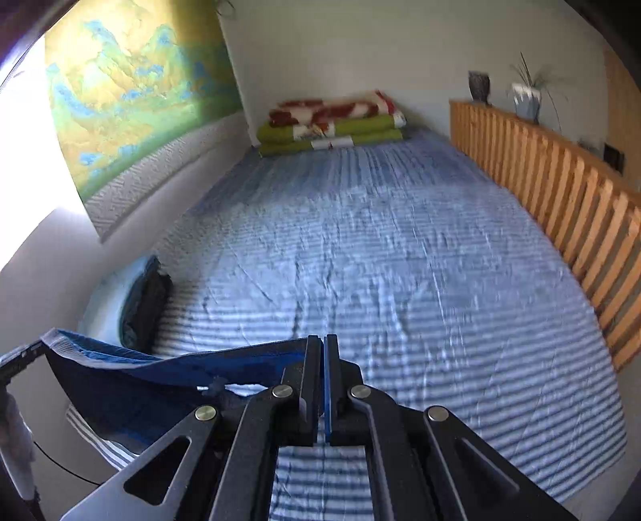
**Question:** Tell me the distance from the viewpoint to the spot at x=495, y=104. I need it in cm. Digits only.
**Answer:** 89.7

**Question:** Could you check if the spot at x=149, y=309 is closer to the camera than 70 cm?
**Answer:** Yes.

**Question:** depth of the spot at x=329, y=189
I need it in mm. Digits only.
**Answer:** 872

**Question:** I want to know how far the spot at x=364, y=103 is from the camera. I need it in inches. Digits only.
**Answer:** 44.8

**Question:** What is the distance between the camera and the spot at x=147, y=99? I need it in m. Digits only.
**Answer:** 0.645

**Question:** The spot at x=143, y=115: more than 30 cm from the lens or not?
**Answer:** Yes.

